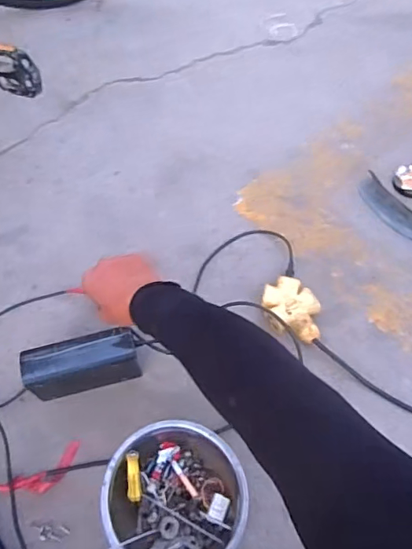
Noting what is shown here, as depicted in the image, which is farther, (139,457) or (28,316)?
(28,316)

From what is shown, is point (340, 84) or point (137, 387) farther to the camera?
point (340, 84)

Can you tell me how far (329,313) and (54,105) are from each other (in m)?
0.758

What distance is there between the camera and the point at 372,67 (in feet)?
3.683

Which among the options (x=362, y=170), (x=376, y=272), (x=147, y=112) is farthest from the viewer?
(x=147, y=112)

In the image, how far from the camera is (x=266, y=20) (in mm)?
1186

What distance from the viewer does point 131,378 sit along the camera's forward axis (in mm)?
720

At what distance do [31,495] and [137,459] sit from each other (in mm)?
171

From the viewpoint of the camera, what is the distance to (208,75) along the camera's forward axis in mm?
1090

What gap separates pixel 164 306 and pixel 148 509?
0.324 meters

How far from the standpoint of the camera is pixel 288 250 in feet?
2.810

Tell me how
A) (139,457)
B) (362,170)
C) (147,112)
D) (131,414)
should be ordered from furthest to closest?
(147,112), (362,170), (131,414), (139,457)

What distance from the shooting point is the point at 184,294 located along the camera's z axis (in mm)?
463

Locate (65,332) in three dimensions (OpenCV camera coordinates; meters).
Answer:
(-0.239, 0.099, 0.775)

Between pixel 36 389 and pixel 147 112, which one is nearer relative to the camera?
pixel 36 389

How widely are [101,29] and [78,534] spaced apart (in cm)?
115.5

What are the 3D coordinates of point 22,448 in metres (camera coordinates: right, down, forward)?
(-0.274, 0.260, 0.678)

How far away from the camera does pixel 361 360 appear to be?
0.754 meters

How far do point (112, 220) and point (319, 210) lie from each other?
0.395 m

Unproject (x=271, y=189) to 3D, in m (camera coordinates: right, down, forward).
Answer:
(0.126, -0.166, 0.919)

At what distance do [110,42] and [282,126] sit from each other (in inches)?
19.79

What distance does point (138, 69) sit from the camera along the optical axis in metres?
1.118

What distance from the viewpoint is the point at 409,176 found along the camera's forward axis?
3.029 feet
